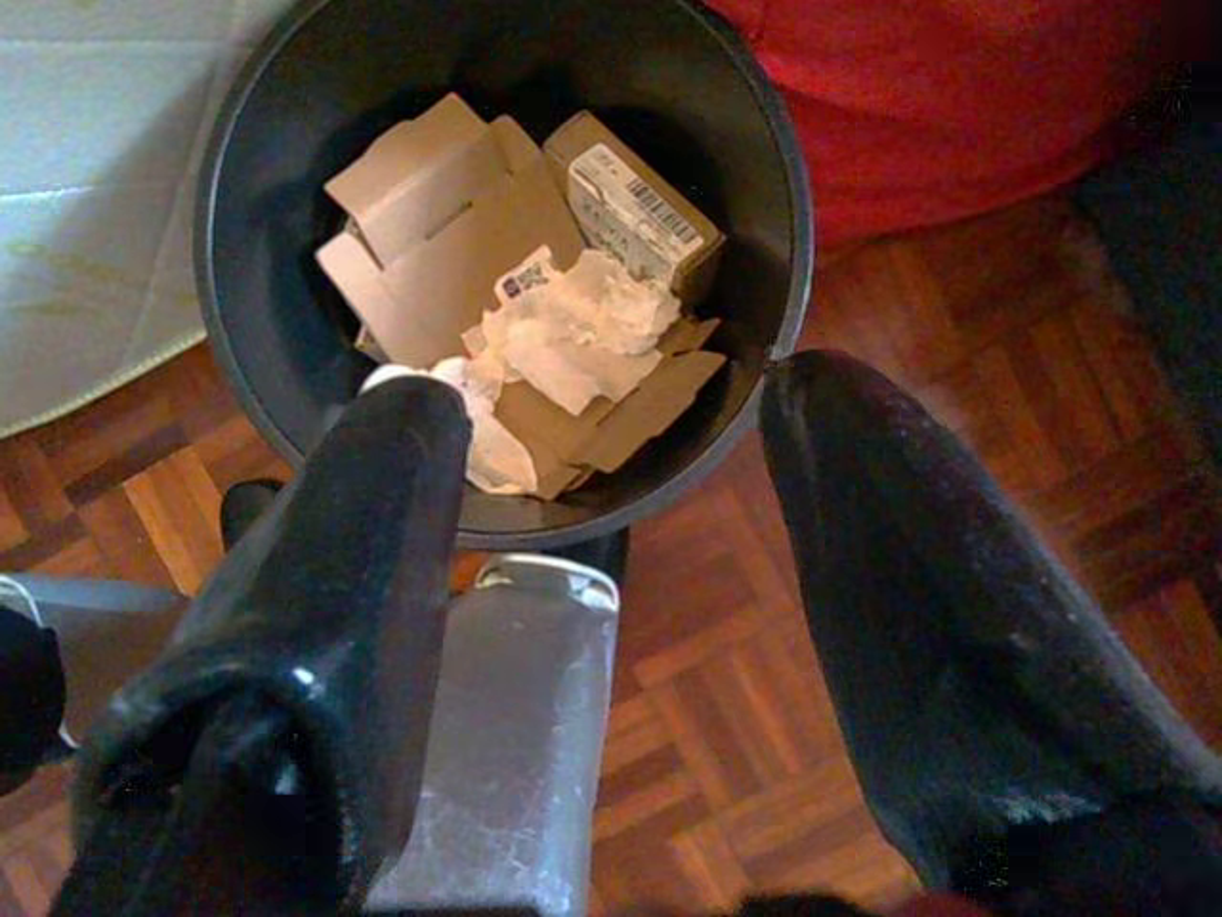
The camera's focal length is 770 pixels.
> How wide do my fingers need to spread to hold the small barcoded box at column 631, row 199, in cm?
5.8 centimetres.
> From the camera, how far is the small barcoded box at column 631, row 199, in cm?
47.2 centimetres.
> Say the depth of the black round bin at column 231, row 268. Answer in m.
0.391 metres.
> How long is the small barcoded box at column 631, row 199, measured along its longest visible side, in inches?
5.2 inches.
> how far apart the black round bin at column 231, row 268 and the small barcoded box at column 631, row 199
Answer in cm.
22.8 centimetres.
